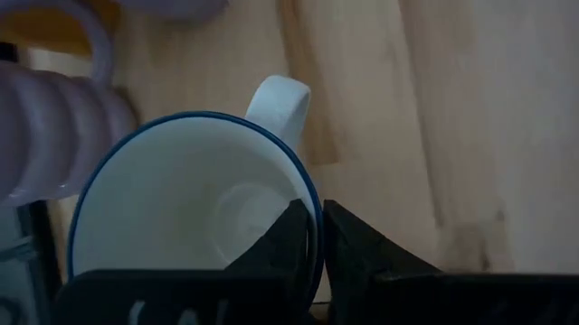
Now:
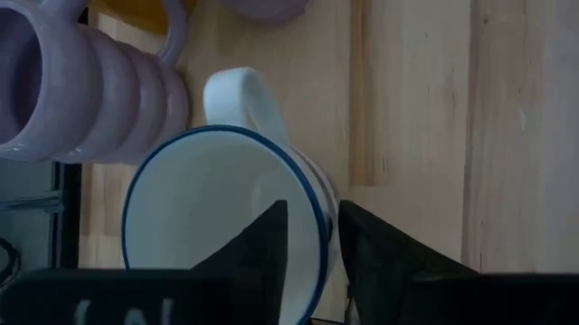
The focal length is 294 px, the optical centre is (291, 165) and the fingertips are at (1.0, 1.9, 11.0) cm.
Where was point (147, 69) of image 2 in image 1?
[79, 93]
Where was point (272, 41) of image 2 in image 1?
[203, 38]
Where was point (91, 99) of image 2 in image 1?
[18, 136]
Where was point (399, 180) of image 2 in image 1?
[360, 151]
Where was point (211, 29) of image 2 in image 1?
[140, 40]
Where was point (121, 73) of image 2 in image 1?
[48, 102]
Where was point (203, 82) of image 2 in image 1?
[145, 95]
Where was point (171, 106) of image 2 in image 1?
[115, 127]
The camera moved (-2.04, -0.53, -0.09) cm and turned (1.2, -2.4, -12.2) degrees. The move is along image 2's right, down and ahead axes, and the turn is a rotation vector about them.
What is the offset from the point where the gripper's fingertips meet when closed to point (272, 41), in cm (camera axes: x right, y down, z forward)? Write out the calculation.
In image 1: (203, 38)
Lens distortion: small
Without the rotation = (203, 38) rotated by (-1.2, 2.4, 12.2) degrees = (244, 32)
Shift in x = 244 - 272 = -28 px
Pixels from centre = 244 - 291 = -47 px
Depth = (focal length * move right - pixels from centre * move ahead) / shift = (294 * (-2.04) - (-47) * (-0.09)) / (-28) = (-599.76 - 4.23) / (-28) = -603.99 / (-28) = 21.6 cm
Right of the camera = (x - centre x) * depth / focal length = (272 - 291) * 21.6 / 294 = -1.4 cm
Down from the camera = (y - centre y) * depth / focal length = (41 - 165) * 21.6 / 294 = -9.1 cm
Offset = (right, down, depth) - fingertips = (-1.4, -9.1, 21.6) - (1.0, 1.9, 11.0) = (-2.4, -11.0, 10.6) cm
If I closed now, would that point be between the fingertips? no
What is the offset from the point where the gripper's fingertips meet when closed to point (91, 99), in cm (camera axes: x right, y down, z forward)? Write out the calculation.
In image 1: (18, 136)
Lens distortion: small
Without the rotation = (18, 136) rotated by (-1.2, 2.4, 12.2) degrees = (52, 90)
Shift in x = 52 - 91 = -39 px
Pixels from centre = 52 - 291 = -239 px
Depth = (focal length * move right - pixels from centre * move ahead) / shift = (294 * (-2.04) - (-239) * (-0.09)) / (-39) = (-599.76 - 21.51) / (-39) = -621.27 / (-39) = 15.9 cm
Right of the camera ≈ -11.0 cm
Down from the camera ≈ -3.6 cm
Offset = (right, down, depth) - fingertips = (-11.0, -3.6, 15.9) - (1.0, 1.9, 11.0) = (-12.0, -5.5, 4.9) cm
If I closed now, would that point be between the fingertips? no
